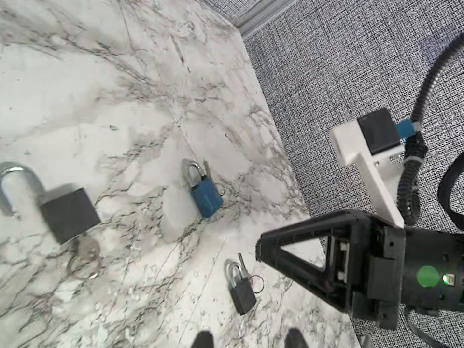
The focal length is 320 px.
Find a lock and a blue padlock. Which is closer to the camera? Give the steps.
Lock: at (67, 210), depth ≈ 22.6 cm
Blue padlock: at (203, 188), depth ≈ 36.4 cm
Comparison: 22.6 < 36.4
Closer: lock
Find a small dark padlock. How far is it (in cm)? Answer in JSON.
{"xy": [238, 281], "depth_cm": 38.0}
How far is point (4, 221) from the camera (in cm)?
19.9
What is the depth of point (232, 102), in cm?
56.4
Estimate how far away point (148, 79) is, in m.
0.382
